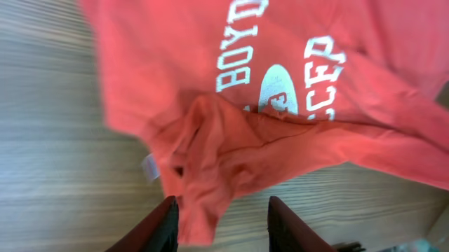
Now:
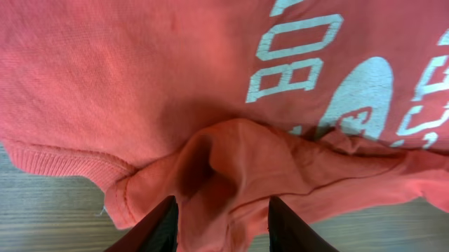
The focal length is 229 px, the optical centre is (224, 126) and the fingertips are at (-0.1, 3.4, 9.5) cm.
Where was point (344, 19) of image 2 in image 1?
[253, 47]
